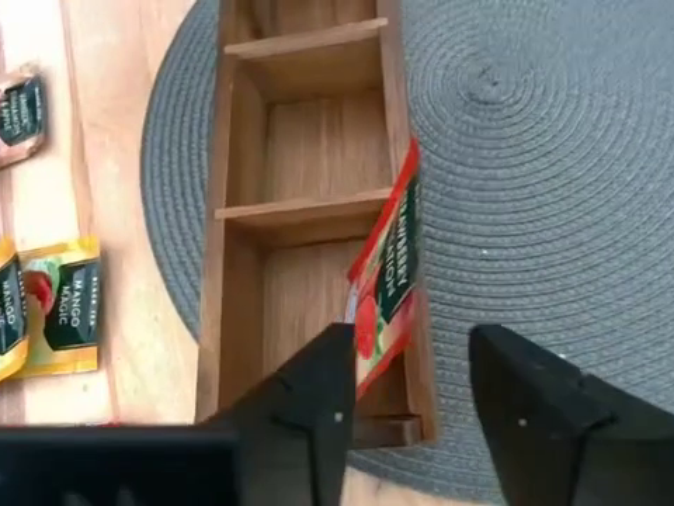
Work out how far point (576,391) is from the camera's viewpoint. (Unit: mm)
It's roughly 66 mm from the lens.
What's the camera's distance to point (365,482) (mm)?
The depth is 178 mm.
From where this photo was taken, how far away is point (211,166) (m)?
I'd say 0.186 m.
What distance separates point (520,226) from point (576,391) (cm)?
Around 13.9 cm, point to point.
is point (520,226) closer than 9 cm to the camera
No.
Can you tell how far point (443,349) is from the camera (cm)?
It's 18.6 cm away.
